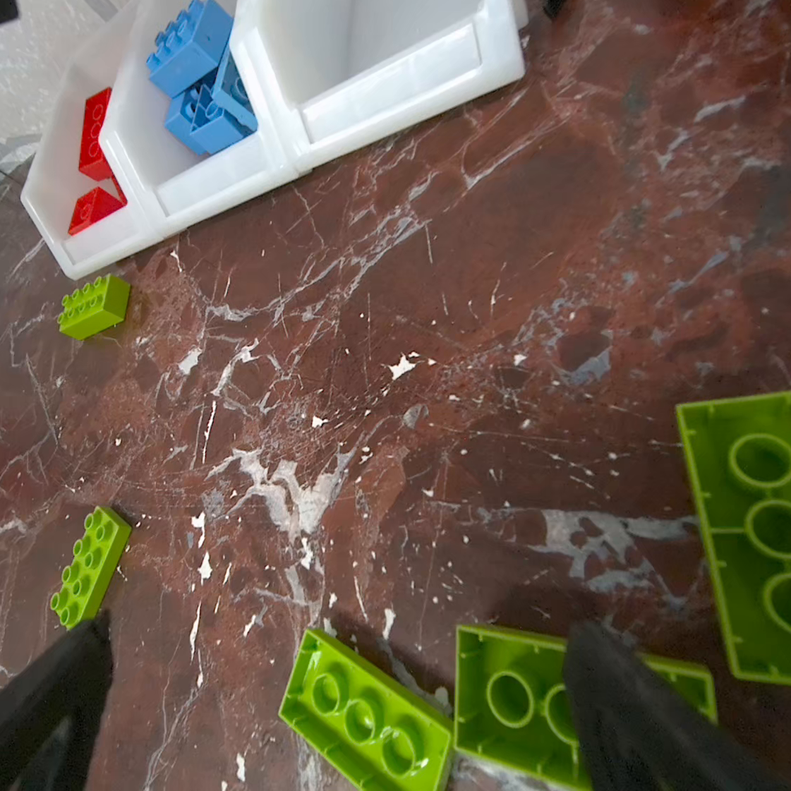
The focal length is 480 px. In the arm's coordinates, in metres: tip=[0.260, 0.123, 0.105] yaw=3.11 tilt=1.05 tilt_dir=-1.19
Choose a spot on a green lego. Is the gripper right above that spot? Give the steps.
Green lego: at (363, 707)
Where the gripper would land: (463, 631)
Offset right in the picture ~ -0.047 m
Offset up in the picture ~ -0.024 m
Picture right, in the arm's axes = (cos(yaw), sin(yaw)) = (cos(3.11), sin(3.11)) = (-1.000, 0.032)
Picture up, in the arm's axes = (-sin(yaw), cos(yaw)) = (-0.032, -1.000)
Move = offset right * picture right + offset up * picture up = -0.047 * (-1.000, 0.032) + (-0.024) * (-0.032, -1.000) = (0.048, 0.022) m
New position = tip + move = (0.260, 0.123) + (0.048, 0.022) = (0.308, 0.145) m
Length of the move = sqrt(0.048**2 + 0.022**2) = 0.053 m
Lined up (within 0.02 m)? 0.053 >= 0.02, so no
